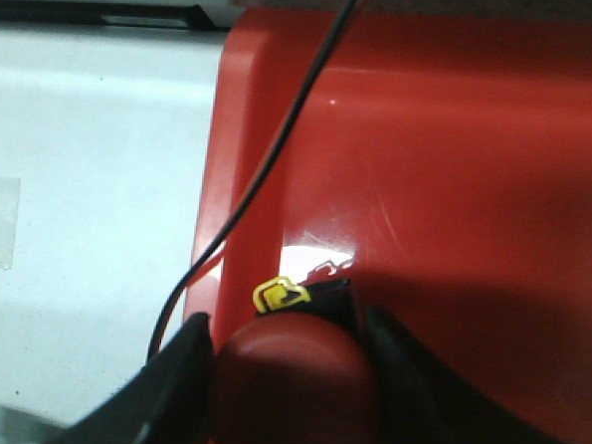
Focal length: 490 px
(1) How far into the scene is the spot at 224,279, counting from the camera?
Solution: approximately 16.8 cm
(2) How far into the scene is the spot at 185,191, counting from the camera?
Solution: approximately 20.5 cm
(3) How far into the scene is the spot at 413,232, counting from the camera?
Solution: approximately 18.6 cm
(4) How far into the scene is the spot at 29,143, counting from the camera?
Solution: approximately 21.9 cm
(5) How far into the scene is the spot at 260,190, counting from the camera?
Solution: approximately 18.1 cm
